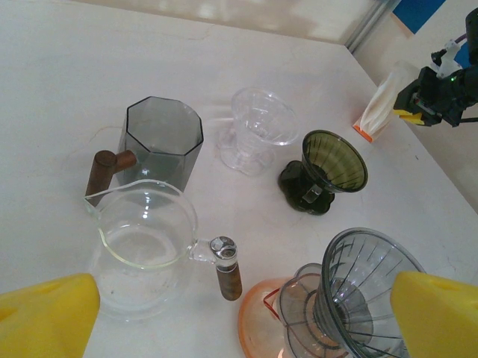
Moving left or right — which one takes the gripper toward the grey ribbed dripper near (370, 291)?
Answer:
Right
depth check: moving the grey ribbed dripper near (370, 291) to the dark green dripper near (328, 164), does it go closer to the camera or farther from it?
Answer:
Farther
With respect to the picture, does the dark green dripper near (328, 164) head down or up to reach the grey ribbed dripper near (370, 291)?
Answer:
Down
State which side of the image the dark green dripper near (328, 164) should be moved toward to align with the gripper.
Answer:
Left
